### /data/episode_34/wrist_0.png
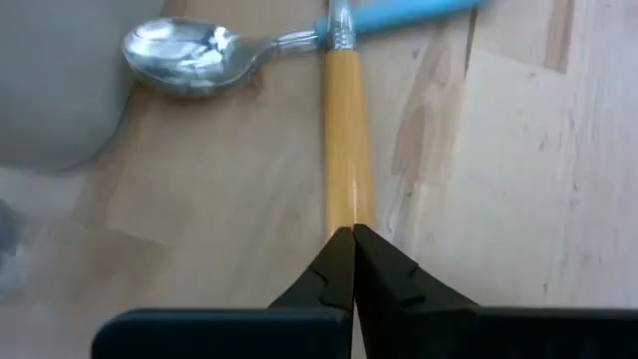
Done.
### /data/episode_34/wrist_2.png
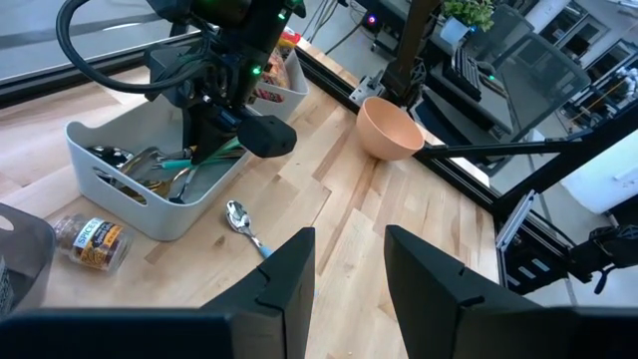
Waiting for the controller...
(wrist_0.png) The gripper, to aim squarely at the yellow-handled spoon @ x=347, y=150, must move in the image up.
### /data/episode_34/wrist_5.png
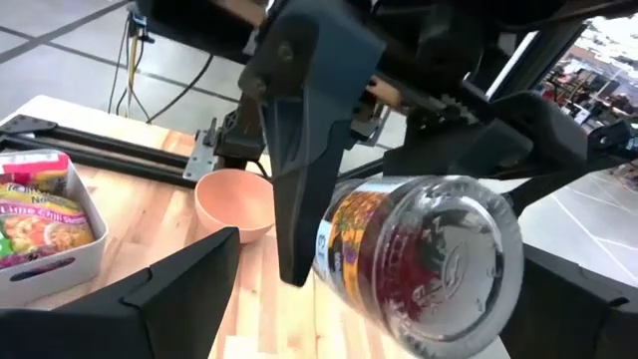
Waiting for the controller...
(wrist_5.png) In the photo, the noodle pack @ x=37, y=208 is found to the left of the gripper.
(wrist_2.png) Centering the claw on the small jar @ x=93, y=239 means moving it 20.9 centimetres to the left and 8.6 centimetres down.
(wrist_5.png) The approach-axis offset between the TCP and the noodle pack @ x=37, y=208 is 24.2 centimetres.
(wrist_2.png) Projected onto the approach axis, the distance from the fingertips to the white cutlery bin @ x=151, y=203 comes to 17.4 centimetres.
